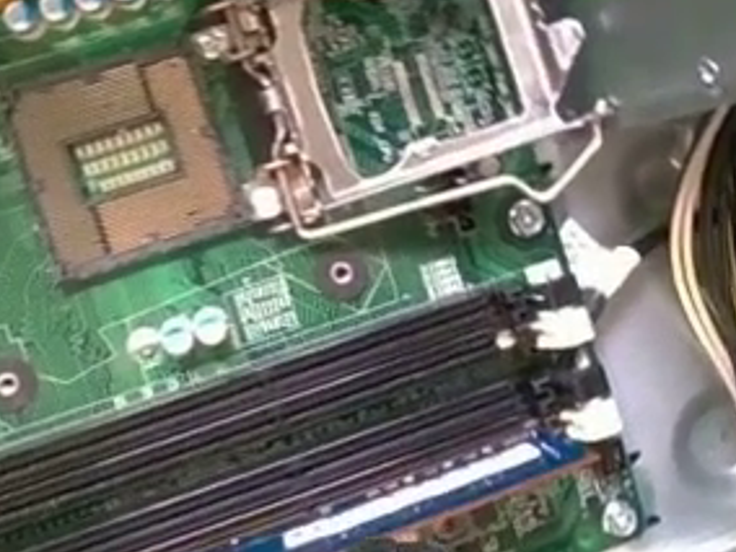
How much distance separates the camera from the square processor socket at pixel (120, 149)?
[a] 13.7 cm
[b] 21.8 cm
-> [b]
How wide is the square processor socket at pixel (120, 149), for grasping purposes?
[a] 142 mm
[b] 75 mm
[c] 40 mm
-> [c]
